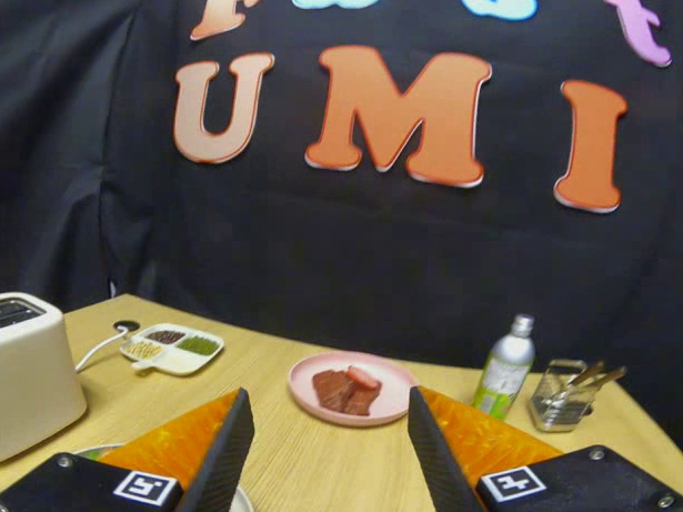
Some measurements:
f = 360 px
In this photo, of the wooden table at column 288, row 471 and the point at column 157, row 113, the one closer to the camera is the wooden table at column 288, row 471.
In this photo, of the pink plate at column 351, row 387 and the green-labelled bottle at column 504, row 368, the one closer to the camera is the green-labelled bottle.
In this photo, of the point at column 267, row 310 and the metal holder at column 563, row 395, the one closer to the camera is the metal holder at column 563, row 395.
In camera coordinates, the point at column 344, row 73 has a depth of 27.3 inches.
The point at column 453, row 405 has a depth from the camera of 5.0 inches.
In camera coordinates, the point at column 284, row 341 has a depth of 26.1 inches.
